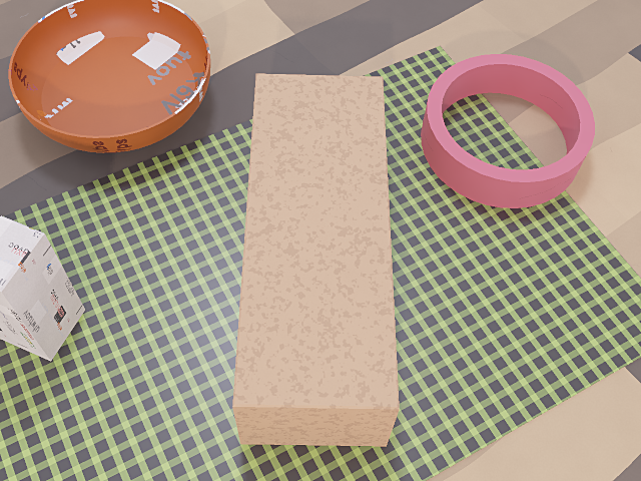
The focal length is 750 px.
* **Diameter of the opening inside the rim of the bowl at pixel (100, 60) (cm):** 10.7
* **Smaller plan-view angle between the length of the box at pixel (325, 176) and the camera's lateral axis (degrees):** 90
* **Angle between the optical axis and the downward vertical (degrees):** 32
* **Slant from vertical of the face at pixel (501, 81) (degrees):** 0
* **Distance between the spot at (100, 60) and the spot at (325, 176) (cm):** 18.1
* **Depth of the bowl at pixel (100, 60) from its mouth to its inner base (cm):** 2.3
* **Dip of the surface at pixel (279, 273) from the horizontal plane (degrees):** 0
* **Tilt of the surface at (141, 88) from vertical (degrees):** 90
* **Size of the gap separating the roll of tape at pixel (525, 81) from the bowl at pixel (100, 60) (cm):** 12.2
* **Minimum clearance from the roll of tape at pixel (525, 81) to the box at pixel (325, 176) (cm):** 2.7
